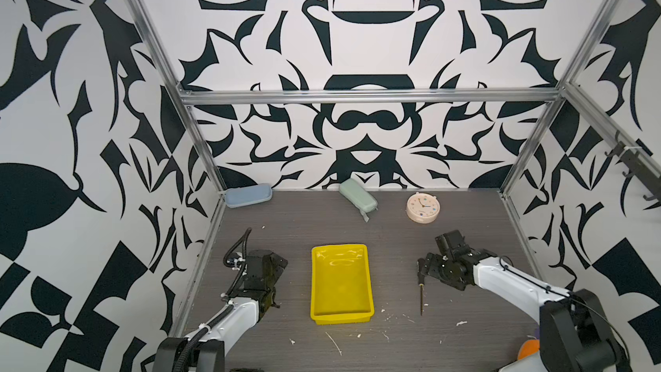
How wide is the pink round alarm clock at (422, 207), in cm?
13.7
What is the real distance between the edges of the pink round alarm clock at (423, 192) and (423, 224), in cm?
13.9
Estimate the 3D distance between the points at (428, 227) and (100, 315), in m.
0.98
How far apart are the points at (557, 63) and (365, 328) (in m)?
0.97
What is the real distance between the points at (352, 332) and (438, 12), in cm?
90.9
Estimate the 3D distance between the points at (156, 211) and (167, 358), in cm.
42.9
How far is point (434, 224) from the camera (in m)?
1.13
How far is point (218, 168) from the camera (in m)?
1.19
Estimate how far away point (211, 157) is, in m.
1.14
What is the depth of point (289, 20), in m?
0.81
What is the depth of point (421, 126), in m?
1.06
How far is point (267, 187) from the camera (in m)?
1.20
